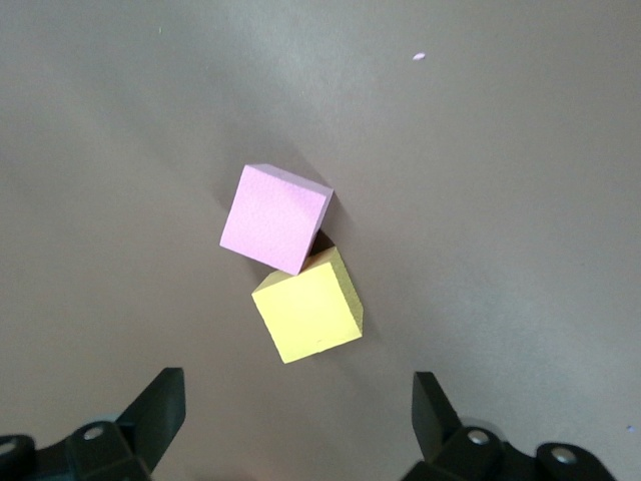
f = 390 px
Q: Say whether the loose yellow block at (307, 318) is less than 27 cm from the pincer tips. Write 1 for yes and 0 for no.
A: 1
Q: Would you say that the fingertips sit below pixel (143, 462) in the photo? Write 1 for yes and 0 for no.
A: 0
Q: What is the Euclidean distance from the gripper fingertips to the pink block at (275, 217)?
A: approx. 13.1 cm
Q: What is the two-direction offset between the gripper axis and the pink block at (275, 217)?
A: left by 2.2 cm and up by 7.1 cm
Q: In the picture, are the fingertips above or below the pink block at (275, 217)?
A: below
